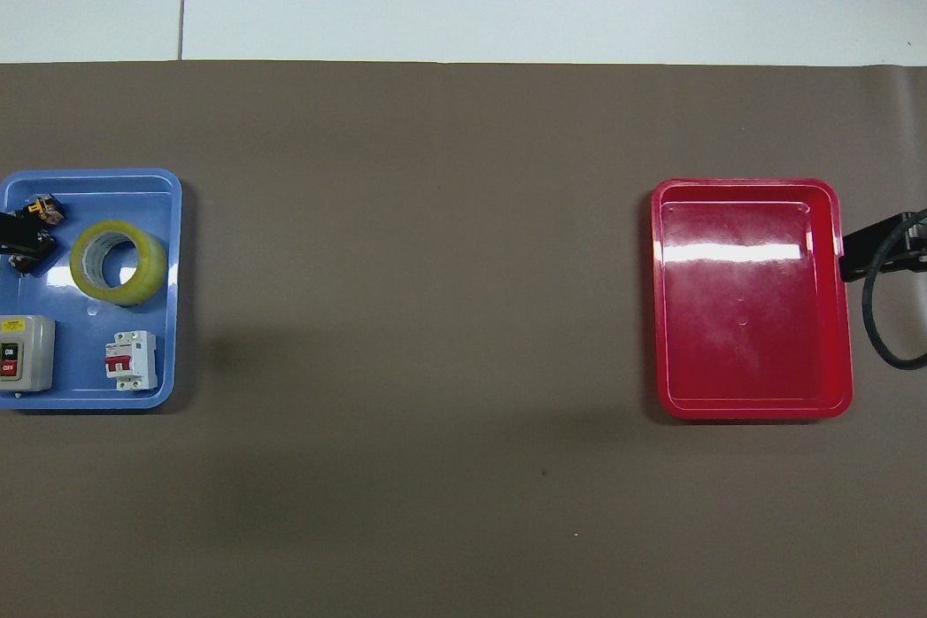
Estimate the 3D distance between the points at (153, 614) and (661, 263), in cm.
83.6
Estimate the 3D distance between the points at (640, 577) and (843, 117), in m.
0.72
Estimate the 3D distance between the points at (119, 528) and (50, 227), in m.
0.42
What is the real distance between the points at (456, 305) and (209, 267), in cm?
35.8
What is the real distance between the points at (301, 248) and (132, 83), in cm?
35.3
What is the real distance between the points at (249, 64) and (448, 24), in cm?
30.4
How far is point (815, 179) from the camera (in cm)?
86.9
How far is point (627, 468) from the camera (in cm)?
83.7
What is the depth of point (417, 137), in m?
0.89
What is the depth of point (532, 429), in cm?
84.2
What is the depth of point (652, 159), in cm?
88.2
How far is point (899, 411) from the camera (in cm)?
84.3
